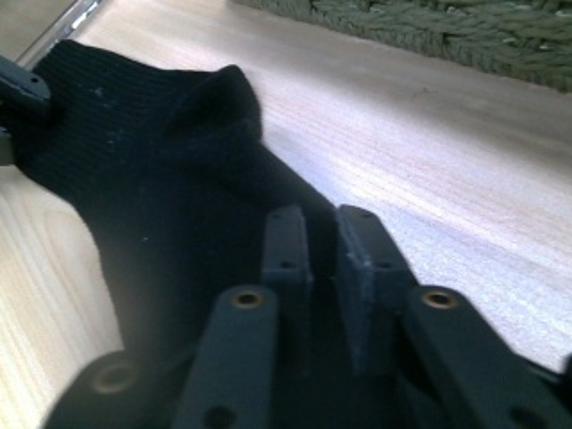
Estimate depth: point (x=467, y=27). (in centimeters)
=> 11.3
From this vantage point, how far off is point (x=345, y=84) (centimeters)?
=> 14.1
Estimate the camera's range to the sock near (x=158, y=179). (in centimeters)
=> 14.0
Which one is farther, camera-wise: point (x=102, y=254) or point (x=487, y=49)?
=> point (x=102, y=254)
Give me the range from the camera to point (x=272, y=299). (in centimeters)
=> 6.7
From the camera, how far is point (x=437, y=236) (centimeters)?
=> 10.8
